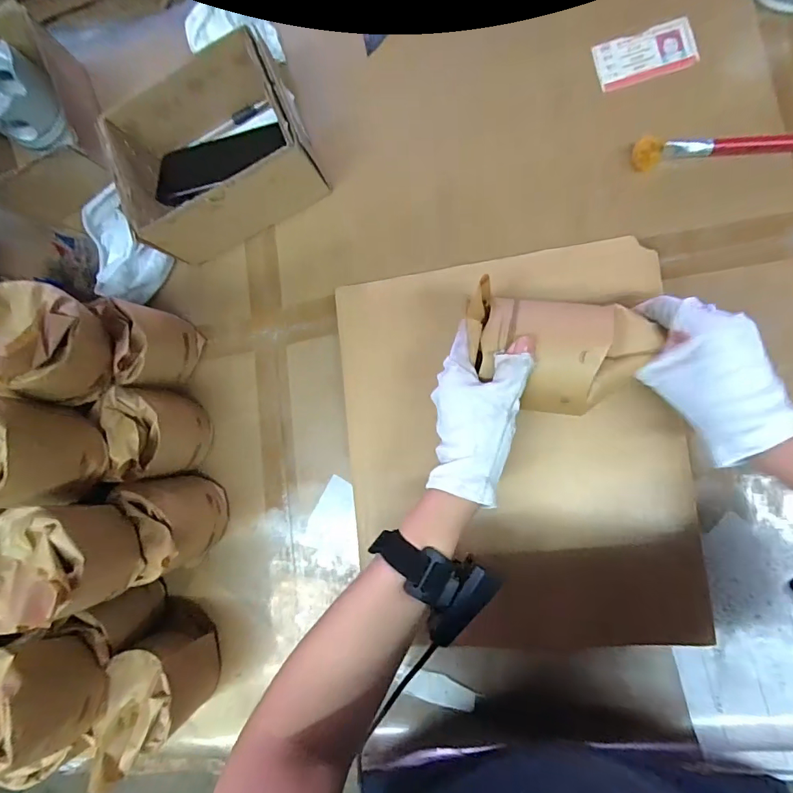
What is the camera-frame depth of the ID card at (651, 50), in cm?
45.4
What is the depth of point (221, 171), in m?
0.45
